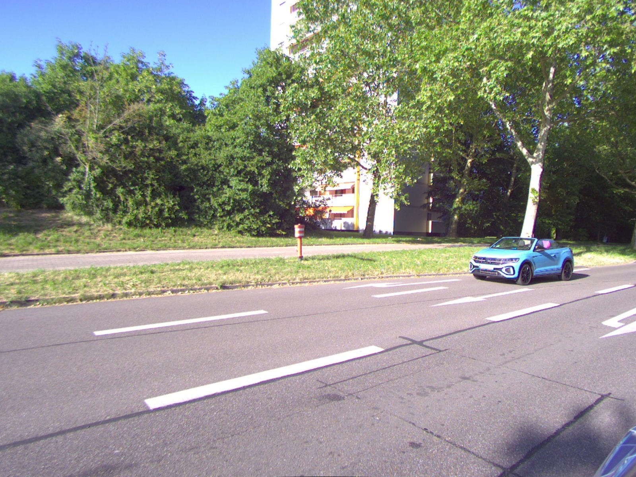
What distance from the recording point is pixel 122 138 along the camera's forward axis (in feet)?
61.9

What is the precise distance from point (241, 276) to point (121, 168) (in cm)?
999

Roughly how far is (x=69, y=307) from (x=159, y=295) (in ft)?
5.81

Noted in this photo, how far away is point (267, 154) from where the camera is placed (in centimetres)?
2155

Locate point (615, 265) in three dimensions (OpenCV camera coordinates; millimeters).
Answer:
(14942, 1306, 19515)

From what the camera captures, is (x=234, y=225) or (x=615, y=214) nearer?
(x=234, y=225)

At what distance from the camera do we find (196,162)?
20.1 metres

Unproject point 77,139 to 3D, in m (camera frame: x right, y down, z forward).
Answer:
(-10.81, -4.27, 17.91)

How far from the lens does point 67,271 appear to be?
997 cm

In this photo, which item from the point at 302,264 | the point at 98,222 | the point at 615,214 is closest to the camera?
the point at 302,264

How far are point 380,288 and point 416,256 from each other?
6.33 metres

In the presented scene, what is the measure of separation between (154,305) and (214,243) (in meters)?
9.75

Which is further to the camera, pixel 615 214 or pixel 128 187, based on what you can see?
pixel 615 214

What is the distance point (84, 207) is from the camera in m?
17.3

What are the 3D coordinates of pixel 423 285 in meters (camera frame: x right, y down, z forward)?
(3.04, 1.30, 11.31)

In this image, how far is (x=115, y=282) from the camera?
30.5 feet

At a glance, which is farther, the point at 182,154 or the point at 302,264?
the point at 182,154

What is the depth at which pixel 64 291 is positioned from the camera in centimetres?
843

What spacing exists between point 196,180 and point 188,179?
0.48m

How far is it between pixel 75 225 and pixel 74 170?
8.10 ft

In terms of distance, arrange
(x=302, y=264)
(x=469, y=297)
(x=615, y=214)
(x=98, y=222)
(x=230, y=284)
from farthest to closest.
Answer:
(x=615, y=214)
(x=98, y=222)
(x=302, y=264)
(x=230, y=284)
(x=469, y=297)

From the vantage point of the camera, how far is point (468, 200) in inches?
1500

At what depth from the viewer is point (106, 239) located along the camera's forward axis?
15905 mm
